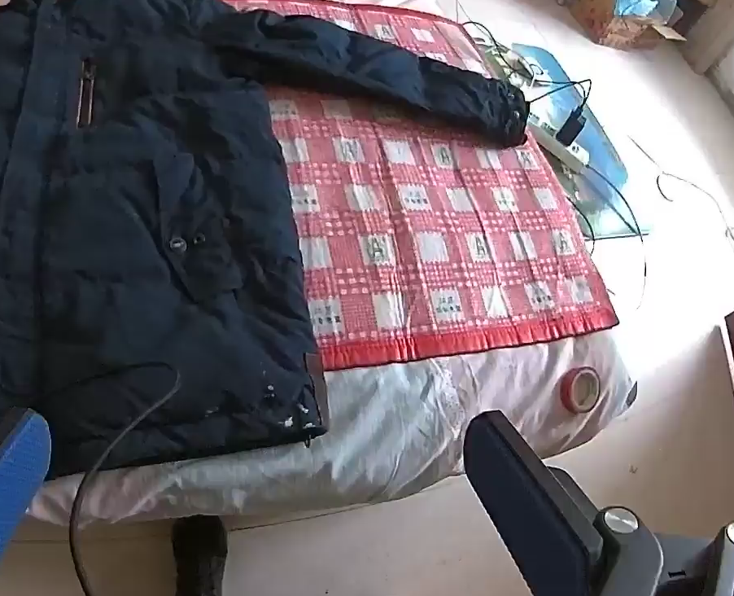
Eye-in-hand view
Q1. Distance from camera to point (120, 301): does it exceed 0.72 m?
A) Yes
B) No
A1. B

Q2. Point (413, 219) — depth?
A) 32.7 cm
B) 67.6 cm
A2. B

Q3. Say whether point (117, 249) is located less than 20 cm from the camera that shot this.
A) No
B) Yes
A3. A

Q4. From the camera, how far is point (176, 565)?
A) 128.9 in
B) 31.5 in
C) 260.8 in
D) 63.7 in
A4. B

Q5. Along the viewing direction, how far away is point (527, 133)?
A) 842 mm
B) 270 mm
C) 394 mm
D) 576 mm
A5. A

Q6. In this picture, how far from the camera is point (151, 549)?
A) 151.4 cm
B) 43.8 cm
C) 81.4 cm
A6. C

